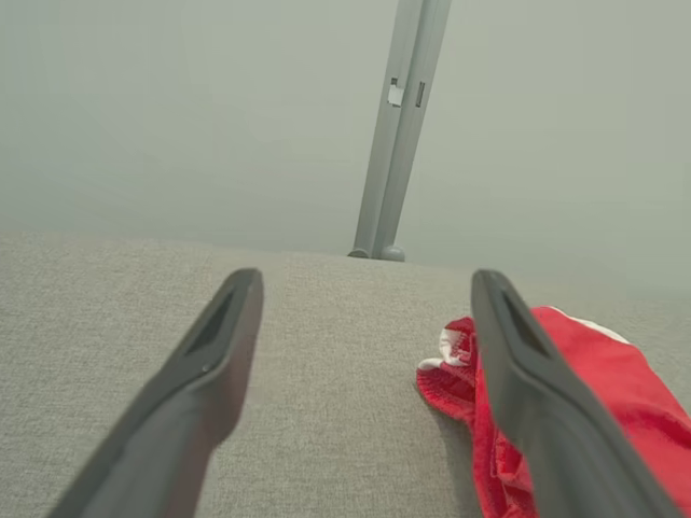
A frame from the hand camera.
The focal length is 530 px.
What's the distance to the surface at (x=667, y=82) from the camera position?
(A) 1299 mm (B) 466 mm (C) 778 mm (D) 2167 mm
C
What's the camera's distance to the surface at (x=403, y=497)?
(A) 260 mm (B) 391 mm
A
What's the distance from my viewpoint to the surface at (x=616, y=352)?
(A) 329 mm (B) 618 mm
A
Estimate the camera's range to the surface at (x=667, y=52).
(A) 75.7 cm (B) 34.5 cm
A
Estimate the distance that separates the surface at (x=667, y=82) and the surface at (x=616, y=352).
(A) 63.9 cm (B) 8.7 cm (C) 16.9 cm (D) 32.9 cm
A
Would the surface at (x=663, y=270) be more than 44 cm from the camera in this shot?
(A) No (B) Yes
B
